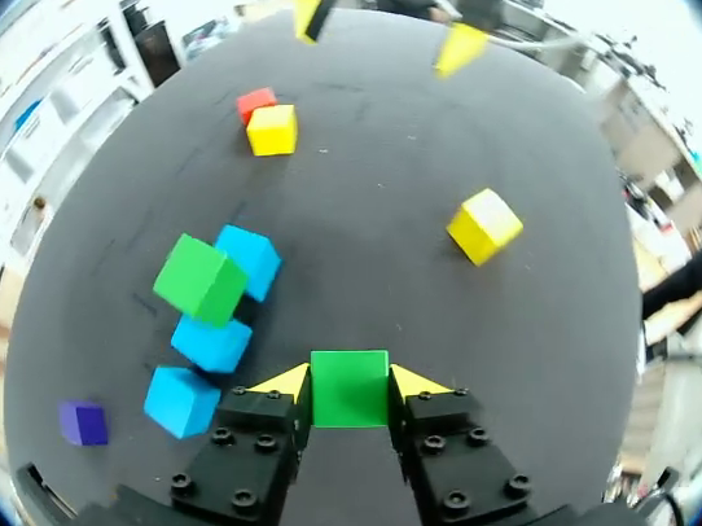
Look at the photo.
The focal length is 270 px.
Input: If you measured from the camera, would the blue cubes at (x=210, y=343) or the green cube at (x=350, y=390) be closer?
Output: green cube
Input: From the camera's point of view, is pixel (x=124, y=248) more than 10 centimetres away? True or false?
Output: True
